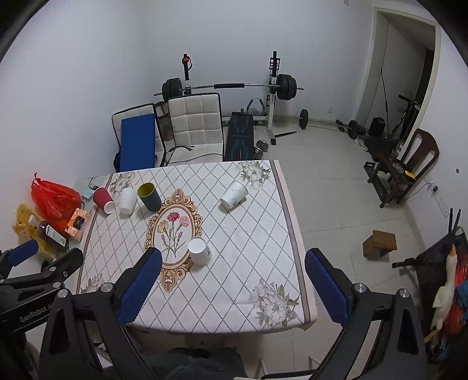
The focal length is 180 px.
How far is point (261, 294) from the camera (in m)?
0.49
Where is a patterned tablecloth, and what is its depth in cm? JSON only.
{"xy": [249, 263], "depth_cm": 55.9}
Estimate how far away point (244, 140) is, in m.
1.94
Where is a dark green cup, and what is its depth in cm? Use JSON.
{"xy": [149, 196], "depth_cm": 62.0}
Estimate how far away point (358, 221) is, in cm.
148.3
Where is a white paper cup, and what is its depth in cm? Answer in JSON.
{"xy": [199, 250], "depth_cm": 50.0}
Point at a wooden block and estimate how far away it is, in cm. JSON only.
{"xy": [379, 243], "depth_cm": 109.9}
